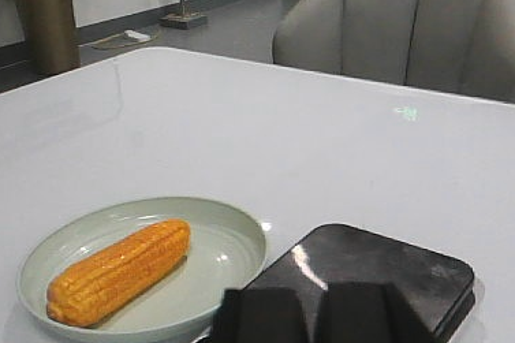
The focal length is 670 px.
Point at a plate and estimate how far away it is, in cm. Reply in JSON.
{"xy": [227, 241], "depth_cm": 59.3}
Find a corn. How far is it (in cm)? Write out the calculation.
Pixel: (103, 282)
Endpoints: (48, 312), (189, 240)
Span in the image = √((189 - 48)² + (312 - 240)²) = 158 px
Physical span ≈ 12.5 cm
Distance = focal length · physical span / span in the image = 670 · 12.5 / 158 = 53.0 cm
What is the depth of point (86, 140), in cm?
84.5
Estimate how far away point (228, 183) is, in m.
0.719
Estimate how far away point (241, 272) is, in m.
0.549
